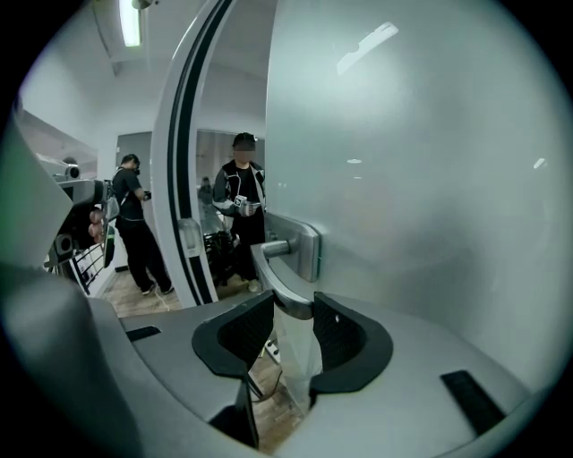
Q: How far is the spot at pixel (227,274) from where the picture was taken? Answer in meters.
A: 1.439 m.
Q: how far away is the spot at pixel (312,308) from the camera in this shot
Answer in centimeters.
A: 9.1 cm.
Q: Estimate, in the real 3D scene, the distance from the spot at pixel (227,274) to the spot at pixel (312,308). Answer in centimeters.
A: 160.5 cm.
